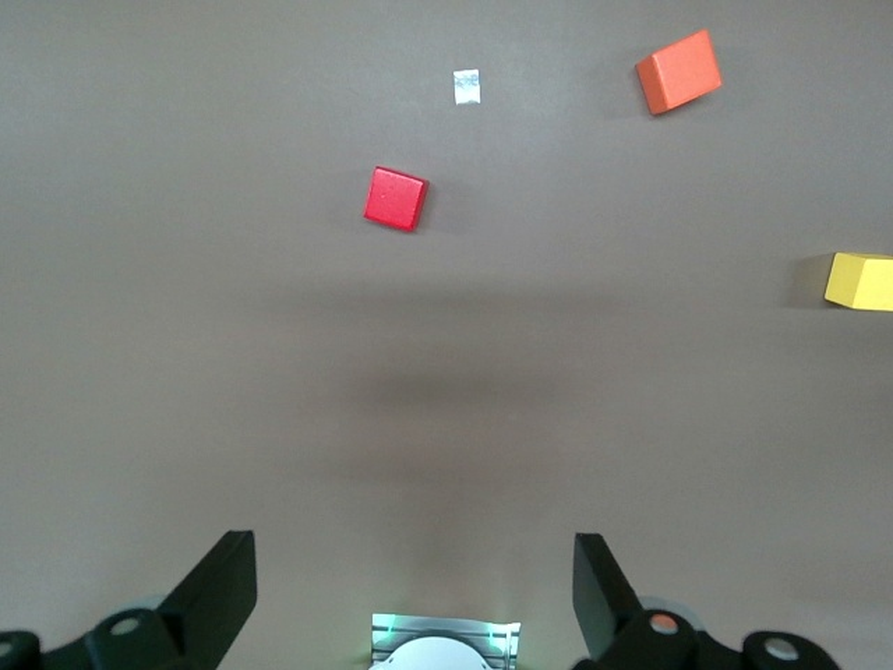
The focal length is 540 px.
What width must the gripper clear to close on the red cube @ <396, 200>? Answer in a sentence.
My estimate is 5.5 cm.
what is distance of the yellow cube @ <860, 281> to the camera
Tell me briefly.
Roughly 51.4 cm.
